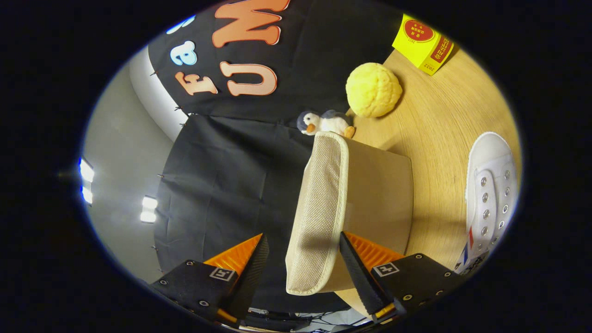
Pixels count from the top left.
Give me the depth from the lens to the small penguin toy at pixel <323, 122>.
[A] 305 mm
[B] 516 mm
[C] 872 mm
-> [B]
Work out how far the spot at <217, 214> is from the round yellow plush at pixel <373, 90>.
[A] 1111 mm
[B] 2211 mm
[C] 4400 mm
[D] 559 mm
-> [A]
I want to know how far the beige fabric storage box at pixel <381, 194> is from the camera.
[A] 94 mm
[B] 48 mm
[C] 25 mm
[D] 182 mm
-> [D]
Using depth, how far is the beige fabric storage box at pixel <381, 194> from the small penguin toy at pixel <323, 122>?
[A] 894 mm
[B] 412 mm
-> [B]
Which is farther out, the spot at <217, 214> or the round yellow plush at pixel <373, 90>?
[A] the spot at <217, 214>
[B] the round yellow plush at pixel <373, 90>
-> [A]
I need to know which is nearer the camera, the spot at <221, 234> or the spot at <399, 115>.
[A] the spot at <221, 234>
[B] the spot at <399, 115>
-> [B]
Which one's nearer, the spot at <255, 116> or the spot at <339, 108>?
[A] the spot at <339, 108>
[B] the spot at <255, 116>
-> [A]
